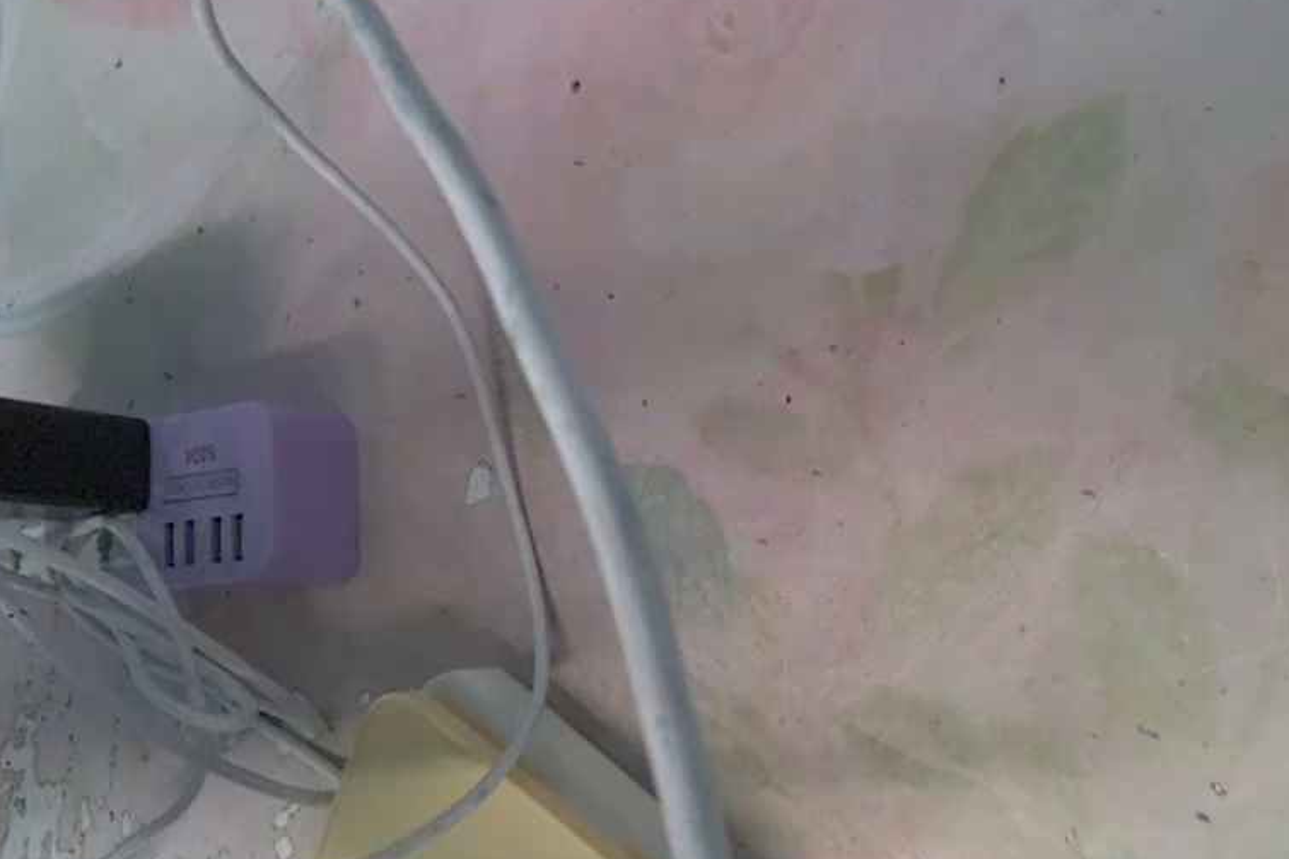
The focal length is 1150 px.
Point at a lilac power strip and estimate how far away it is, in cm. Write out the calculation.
Position in the image: (251, 520)
Edge pixels: (151, 498), (356, 490)
Span in the image = sqrt((356 - 151)^2 + (498 - 490)^2) = 205 px
Real span: about 6.3 cm
Distance from the camera = focal length * real span / span in the image = 1150 * 6.3 / 205 = 35.3 cm
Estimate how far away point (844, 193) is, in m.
0.281
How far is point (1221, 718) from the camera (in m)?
0.235
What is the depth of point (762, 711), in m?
0.288
